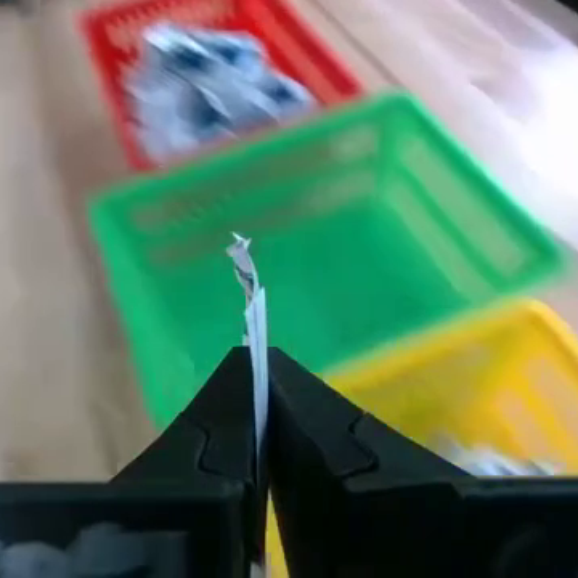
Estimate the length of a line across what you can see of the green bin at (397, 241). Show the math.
Actual size ≈ 15.1 cm
Opposite edges: (120, 313), (495, 183)
Size in pixels = √((495 - 120)² + (313 - 183)²) = 397 px
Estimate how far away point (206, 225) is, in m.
0.250
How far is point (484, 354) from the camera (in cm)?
17.9
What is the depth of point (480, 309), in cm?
17.1
